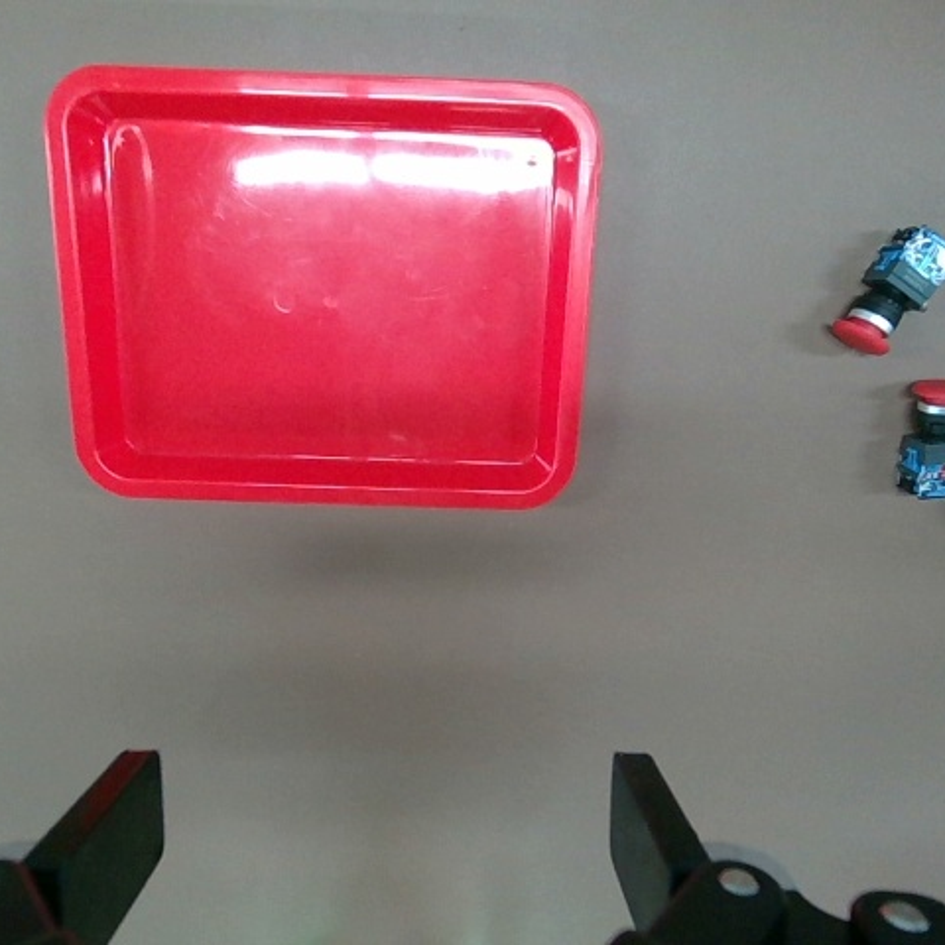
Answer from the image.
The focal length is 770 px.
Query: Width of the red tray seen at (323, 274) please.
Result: Approximately 33.2 cm.
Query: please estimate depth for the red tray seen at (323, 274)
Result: Approximately 50.3 cm.
